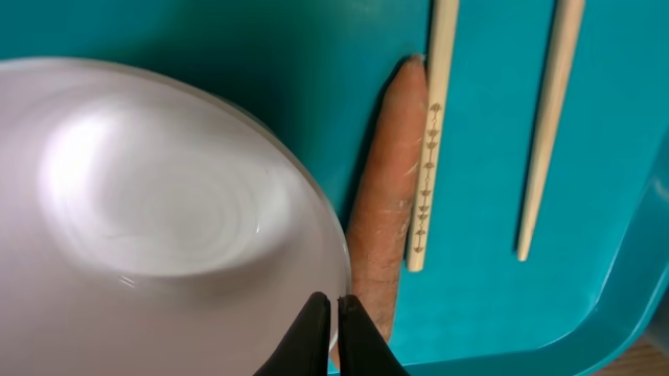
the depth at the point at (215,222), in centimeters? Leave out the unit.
12.8
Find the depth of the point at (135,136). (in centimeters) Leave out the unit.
11.0
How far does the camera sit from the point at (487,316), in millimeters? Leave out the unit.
175
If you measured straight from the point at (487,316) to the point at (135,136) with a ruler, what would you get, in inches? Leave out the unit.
7.0
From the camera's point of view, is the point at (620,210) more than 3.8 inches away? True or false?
true
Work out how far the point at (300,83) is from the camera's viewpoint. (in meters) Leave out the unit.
0.117
